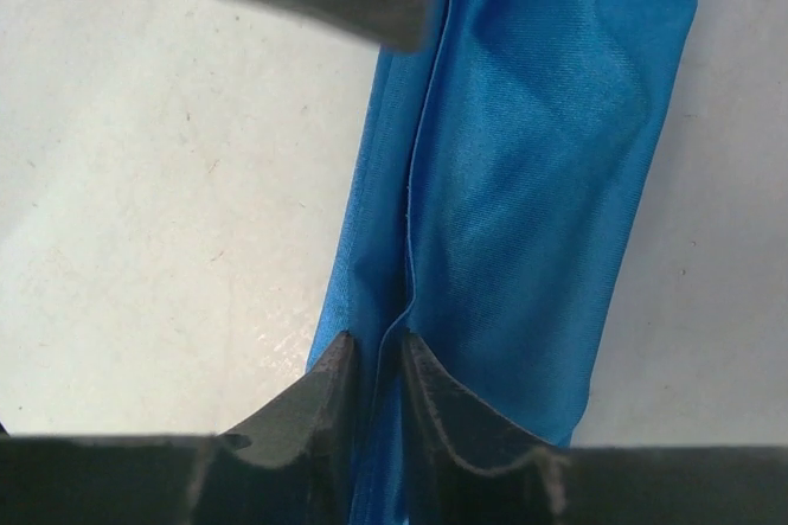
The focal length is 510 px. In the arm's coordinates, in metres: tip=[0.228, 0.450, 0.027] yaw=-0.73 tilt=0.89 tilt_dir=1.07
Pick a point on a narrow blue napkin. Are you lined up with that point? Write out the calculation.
Narrow blue napkin: at (516, 113)
Spot straight below the gripper: (376, 342)
Error right in the image: about 0.038 m
Error up in the image: about 0.065 m
Image right, in the arm's axes = (cos(yaw), sin(yaw)) = (cos(-0.73), sin(-0.73)) = (0.745, -0.667)
Image up, in the arm's axes = (-sin(yaw), cos(yaw)) = (0.667, 0.745)
Move = error right * image right + error up * image up = 0.038 * (0.745, -0.667) + 0.065 * (0.667, 0.745) = (0.072, 0.023) m
Goal = tip + move = (0.228, 0.450) + (0.072, 0.023) = (0.300, 0.473) m
Distance to move = sqrt(0.072^2 + 0.023^2) = 0.076 m
Lined up (within 0.02 m)? 0.076 >= 0.02, so no
